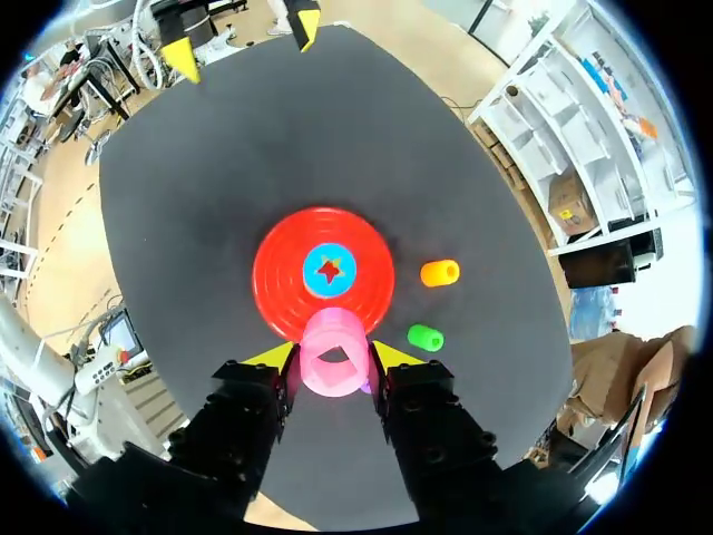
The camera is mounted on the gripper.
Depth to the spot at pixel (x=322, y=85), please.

13.2 in

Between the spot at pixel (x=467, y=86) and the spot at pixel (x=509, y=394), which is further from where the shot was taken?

the spot at pixel (x=467, y=86)

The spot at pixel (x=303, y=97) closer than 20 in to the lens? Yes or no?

yes

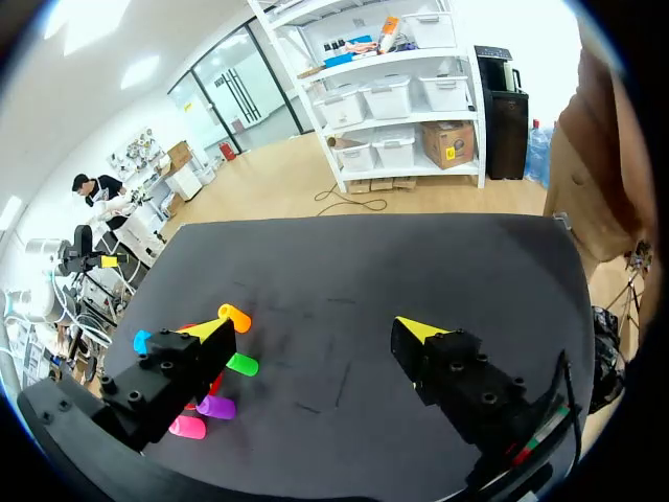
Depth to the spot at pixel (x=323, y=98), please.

47.7 in

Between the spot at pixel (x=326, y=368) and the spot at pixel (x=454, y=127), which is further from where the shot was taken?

the spot at pixel (x=454, y=127)

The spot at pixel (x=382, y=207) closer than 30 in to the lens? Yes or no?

no

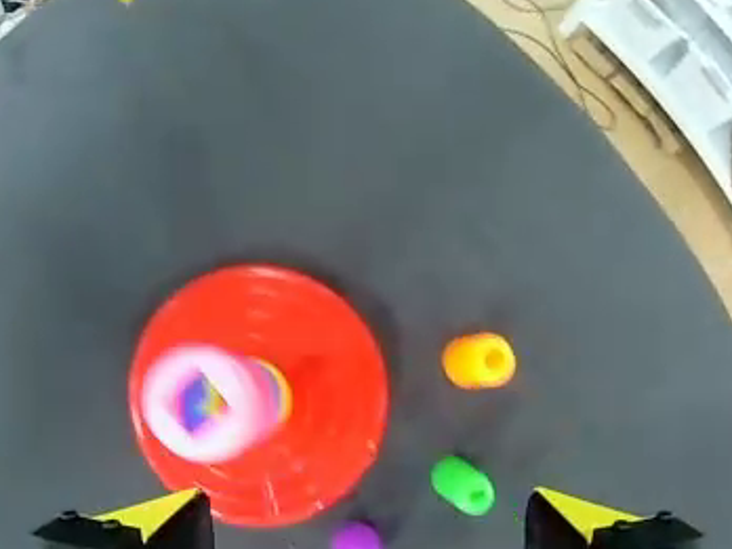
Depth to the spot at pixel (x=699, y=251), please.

47.9 in

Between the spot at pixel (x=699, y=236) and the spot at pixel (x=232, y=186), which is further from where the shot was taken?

the spot at pixel (x=699, y=236)

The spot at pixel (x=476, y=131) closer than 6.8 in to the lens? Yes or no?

no

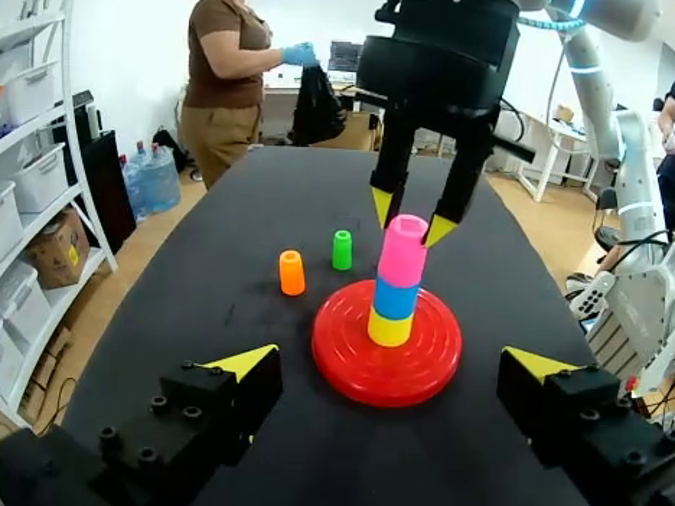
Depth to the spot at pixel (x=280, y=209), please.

22.8 in

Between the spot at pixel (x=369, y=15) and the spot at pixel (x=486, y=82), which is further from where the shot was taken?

the spot at pixel (x=369, y=15)

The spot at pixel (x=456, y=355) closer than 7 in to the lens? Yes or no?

no

